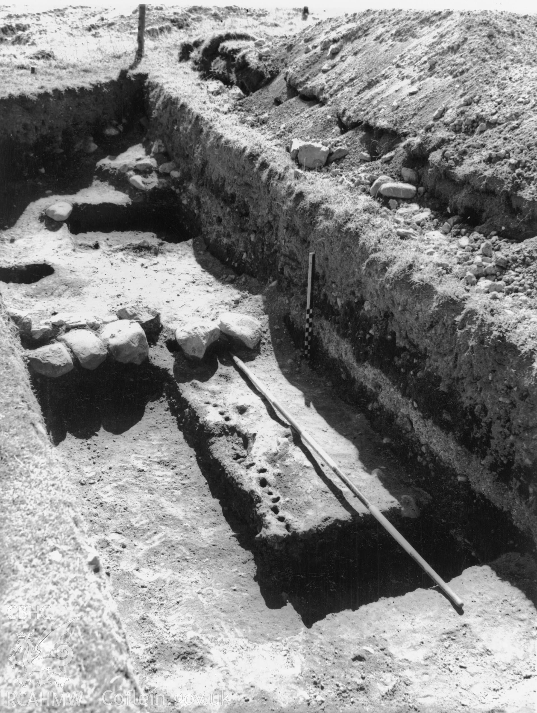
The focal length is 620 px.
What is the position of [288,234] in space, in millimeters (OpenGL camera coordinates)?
(248, 1491, -7547)

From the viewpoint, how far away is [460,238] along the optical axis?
20.6 ft

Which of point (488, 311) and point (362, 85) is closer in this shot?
point (488, 311)

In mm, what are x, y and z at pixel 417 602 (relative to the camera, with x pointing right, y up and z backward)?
(1180, -1952, -4879)

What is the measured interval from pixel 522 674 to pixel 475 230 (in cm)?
407

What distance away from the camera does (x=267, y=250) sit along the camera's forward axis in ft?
26.4

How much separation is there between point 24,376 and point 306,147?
15.2ft

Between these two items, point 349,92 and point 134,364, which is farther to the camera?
point 349,92

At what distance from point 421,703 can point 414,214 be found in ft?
15.8

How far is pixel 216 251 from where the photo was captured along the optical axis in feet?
29.8

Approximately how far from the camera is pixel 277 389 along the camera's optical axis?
6758mm

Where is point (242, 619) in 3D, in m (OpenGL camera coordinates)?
(-0.20, -2.10, -4.92)

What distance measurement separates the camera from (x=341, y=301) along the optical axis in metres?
6.75

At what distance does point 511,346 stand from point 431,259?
1395 mm

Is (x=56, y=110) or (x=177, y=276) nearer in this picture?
(x=177, y=276)

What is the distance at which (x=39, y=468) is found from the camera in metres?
4.30

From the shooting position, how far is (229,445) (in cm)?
612

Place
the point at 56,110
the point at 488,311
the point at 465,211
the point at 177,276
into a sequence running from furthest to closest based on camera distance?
the point at 56,110 → the point at 177,276 → the point at 465,211 → the point at 488,311

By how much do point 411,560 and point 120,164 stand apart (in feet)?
26.4

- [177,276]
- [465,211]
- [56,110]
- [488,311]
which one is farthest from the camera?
[56,110]

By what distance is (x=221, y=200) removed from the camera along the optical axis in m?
9.03

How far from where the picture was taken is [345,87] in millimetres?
9211

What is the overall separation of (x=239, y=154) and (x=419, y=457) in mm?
5013
